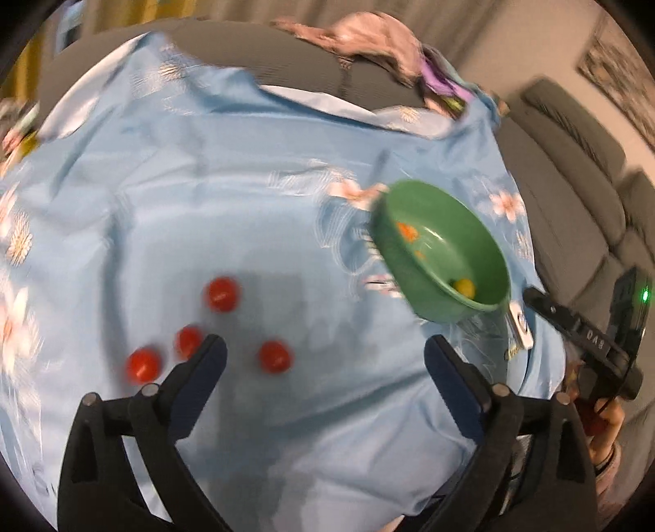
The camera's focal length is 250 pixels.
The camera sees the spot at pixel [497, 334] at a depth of 29.8 centimeters.
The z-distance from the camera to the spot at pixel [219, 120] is 39.2 centimeters.
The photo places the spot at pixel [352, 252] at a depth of 28.8 centimeters.
